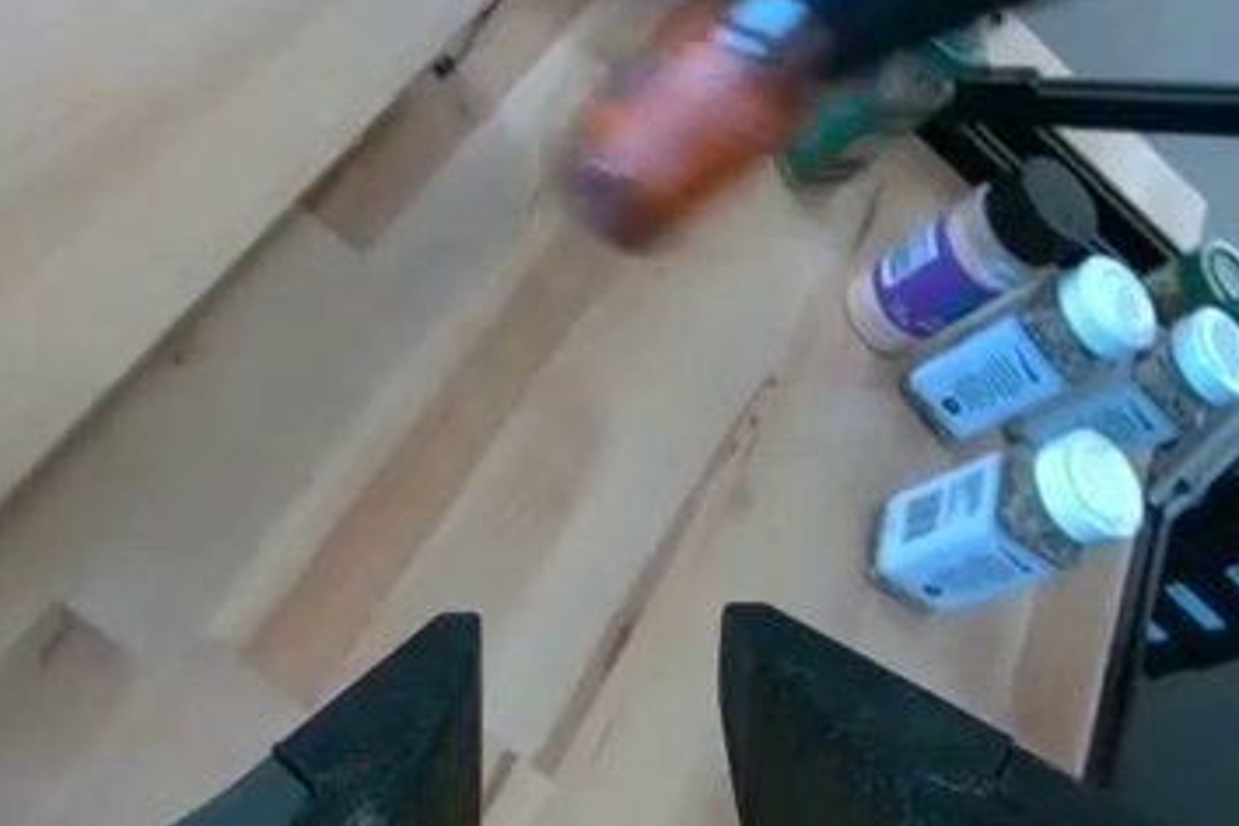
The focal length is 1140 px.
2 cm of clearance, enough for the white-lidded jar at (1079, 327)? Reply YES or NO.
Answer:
NO
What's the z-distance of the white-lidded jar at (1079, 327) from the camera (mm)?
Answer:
488
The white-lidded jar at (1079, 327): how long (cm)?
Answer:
11.1
